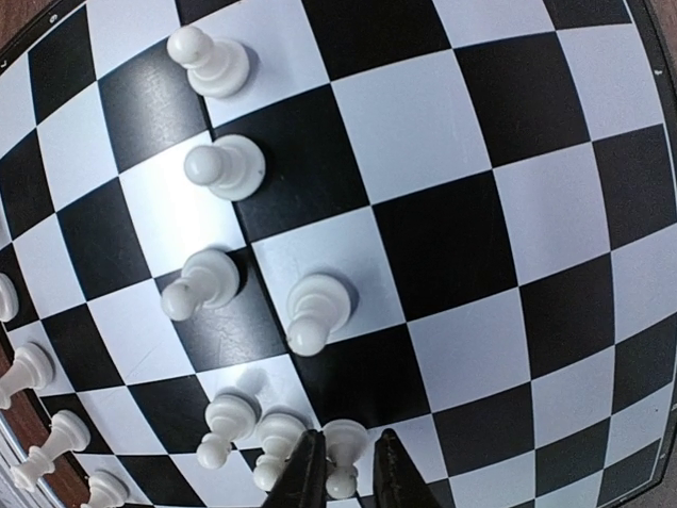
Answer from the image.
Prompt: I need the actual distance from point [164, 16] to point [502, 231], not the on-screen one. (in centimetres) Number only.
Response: 11.0

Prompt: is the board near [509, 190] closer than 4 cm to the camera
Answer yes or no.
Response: no

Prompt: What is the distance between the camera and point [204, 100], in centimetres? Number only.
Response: 8.3

